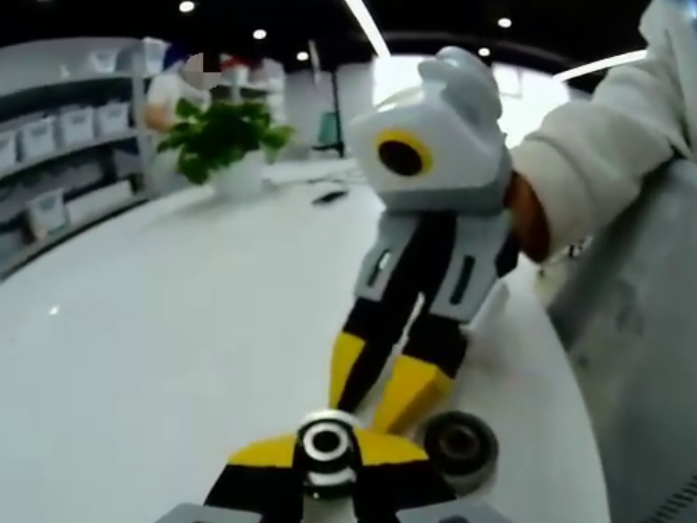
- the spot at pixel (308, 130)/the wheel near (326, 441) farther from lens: The spot at pixel (308, 130)
